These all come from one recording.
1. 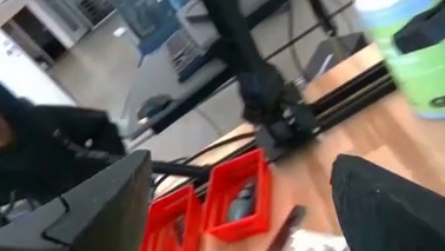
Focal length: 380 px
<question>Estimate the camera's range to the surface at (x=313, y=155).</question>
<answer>693 mm</answer>
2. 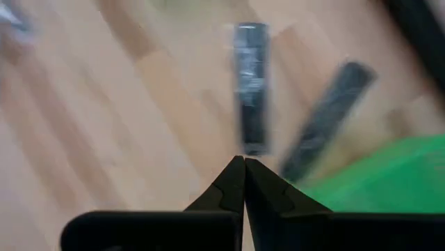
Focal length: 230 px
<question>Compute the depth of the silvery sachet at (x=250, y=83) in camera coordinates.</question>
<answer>218 mm</answer>
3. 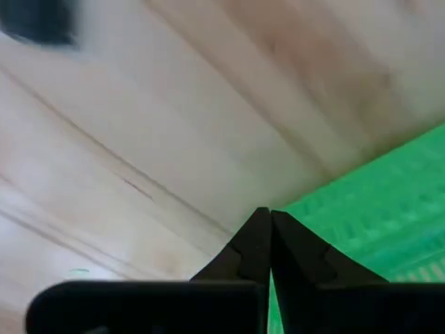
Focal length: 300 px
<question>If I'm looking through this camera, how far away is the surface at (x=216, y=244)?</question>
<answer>171 mm</answer>
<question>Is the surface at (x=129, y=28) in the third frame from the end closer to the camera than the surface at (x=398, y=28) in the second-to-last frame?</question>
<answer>No</answer>
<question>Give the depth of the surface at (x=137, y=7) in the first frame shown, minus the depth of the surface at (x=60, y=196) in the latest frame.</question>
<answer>3361 mm</answer>
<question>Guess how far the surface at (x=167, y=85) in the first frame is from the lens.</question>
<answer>1217 mm</answer>
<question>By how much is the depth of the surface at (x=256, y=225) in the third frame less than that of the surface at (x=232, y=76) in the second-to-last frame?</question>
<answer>134 mm</answer>
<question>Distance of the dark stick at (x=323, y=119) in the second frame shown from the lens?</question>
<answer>210 mm</answer>
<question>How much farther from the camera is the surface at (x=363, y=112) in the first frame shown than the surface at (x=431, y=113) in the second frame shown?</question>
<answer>500 mm</answer>
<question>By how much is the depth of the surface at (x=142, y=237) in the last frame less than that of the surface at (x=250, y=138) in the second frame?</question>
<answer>55 mm</answer>
